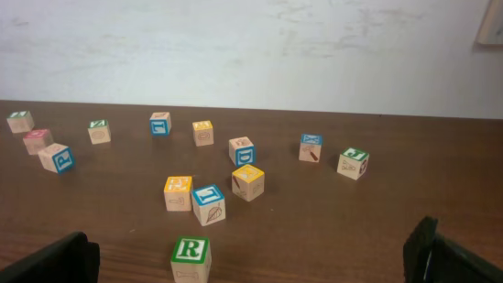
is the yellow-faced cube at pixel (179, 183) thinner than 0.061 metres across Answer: Yes
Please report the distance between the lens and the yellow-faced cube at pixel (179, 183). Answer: That's 35.9 centimetres.
